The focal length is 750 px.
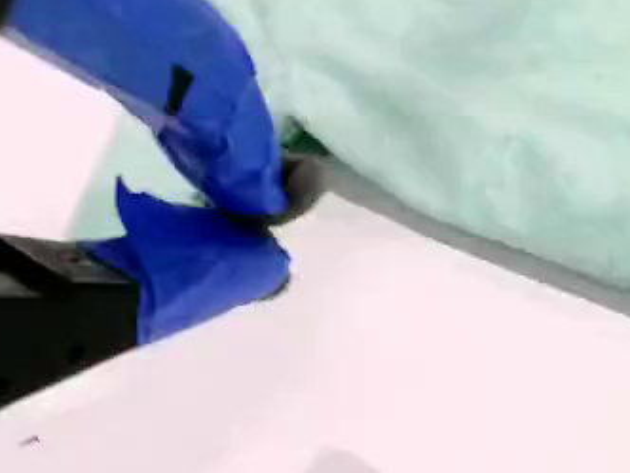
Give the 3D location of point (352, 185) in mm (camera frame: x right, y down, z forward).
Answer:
(9, -13, 195)

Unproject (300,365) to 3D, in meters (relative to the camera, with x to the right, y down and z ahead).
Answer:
(-0.003, 0.031, 0.176)

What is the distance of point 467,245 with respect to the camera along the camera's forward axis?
0.17 metres

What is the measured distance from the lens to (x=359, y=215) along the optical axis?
19.0 centimetres

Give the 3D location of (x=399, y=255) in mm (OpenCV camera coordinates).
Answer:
(20, 5, 181)

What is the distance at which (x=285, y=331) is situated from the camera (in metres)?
0.18

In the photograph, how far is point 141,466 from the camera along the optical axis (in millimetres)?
176

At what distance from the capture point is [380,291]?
0.585ft

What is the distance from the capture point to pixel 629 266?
15.0 cm

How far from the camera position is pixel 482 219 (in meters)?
0.17

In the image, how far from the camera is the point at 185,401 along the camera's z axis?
181 mm

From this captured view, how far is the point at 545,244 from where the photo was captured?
160 mm

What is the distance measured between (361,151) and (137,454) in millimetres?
93
